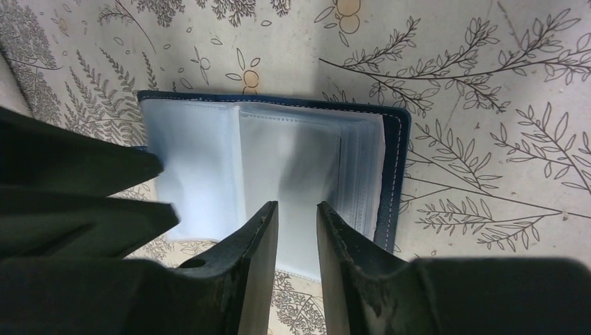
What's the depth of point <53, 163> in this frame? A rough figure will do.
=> 15 cm
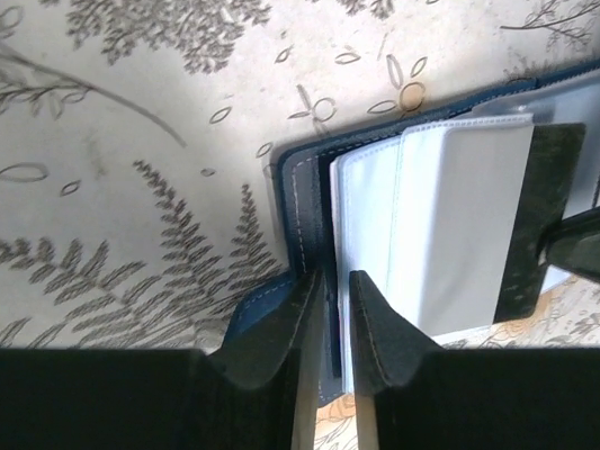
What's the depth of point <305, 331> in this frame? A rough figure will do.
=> 10 cm
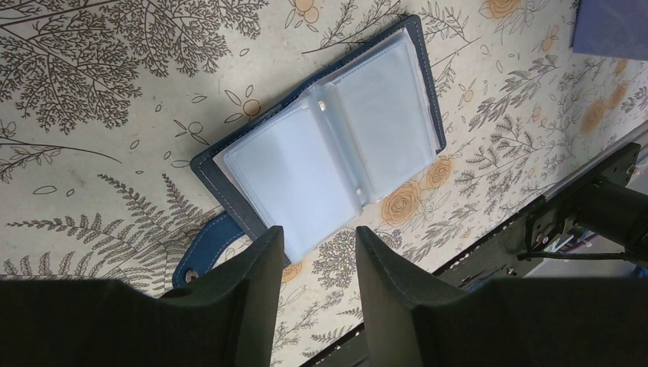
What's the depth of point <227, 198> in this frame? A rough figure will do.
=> 19 cm
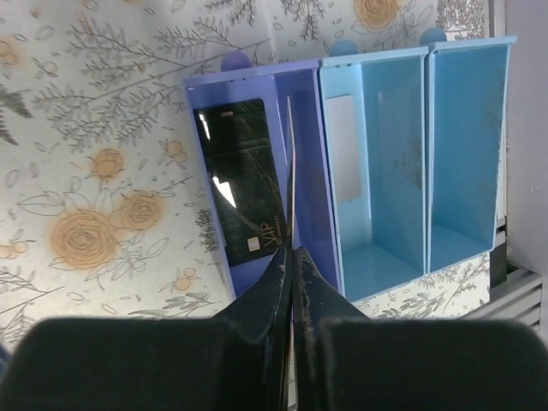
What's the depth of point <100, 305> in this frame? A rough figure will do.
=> 28 cm
